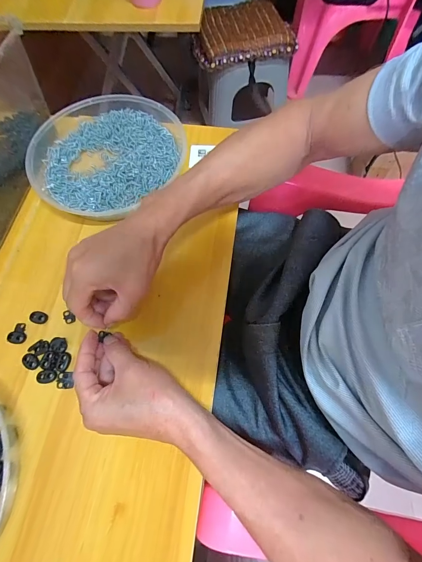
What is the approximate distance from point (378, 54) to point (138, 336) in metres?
1.41

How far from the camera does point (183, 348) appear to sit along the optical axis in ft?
1.15

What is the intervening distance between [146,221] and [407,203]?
9.57 inches

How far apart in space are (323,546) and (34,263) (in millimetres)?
428

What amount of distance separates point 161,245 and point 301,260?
0.19 m

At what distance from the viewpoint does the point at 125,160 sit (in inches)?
17.21

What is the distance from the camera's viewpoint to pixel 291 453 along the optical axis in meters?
0.36

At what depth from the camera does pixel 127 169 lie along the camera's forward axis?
0.43m

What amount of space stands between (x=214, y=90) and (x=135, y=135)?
61.0 centimetres

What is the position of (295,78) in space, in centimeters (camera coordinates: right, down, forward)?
(34.8, -83.5, 118.9)

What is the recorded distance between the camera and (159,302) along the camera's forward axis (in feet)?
1.20

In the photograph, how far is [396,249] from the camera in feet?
0.86

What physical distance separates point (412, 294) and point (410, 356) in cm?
5.0

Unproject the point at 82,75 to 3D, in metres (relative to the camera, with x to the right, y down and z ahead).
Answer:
(-0.398, -0.638, 0.892)

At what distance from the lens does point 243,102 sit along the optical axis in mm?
1207

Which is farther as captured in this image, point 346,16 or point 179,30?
point 346,16

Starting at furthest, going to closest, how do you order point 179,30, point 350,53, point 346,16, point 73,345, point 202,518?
point 350,53 > point 346,16 > point 179,30 > point 73,345 > point 202,518

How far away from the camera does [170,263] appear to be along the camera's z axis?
0.38 meters

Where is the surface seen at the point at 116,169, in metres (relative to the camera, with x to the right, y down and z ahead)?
(-0.142, -0.168, 0.432)

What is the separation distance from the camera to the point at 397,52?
41.38 inches

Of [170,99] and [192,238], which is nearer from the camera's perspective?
[192,238]

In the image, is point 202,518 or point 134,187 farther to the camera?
point 134,187

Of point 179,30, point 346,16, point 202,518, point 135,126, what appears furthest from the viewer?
point 346,16
